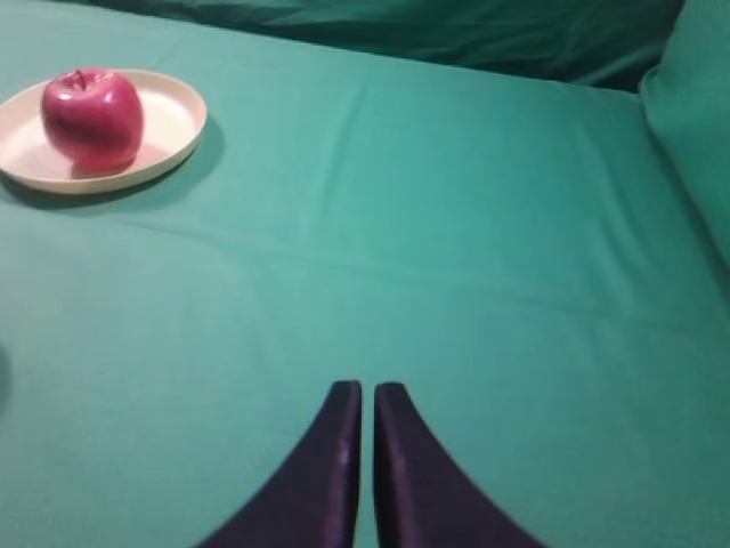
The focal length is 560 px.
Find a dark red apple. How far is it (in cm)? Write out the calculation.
Pixel: (92, 114)
Edges: (92, 69), (92, 169)
Span in pixels = 169 - 69 = 100 px
Actual span ~ 8.0 cm
Depth = focal length * actual span / span in pixels = 560 * 8.0 / 100 = 44.8 cm
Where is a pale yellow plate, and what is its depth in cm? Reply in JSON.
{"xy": [176, 113], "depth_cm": 54.9}
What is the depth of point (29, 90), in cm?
53.0
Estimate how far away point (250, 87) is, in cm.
60.3
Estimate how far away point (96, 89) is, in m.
0.444
